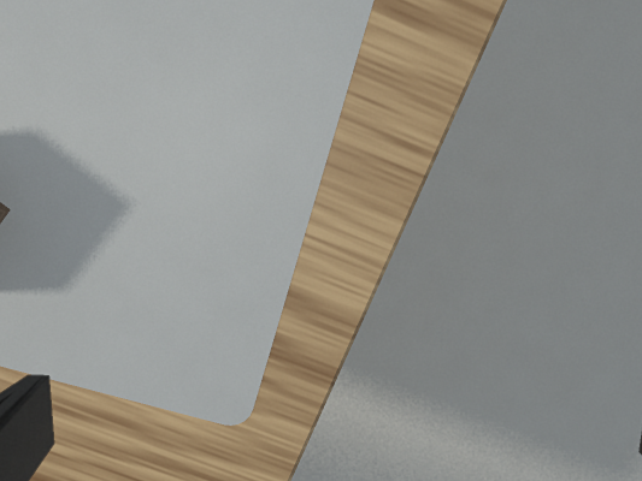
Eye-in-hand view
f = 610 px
From the lens, the point at (139, 302) is about 0.26 m away.
The distance of the point at (139, 302) from the point at (160, 18) is about 0.12 m.
Comparing the point at (594, 455) with the point at (176, 162), the nearer to the camera is the point at (176, 162).
The point at (448, 148) has a depth from the camera of 0.91 m.
As the crow flies, the point at (308, 47) to the point at (208, 274) is 0.10 m.
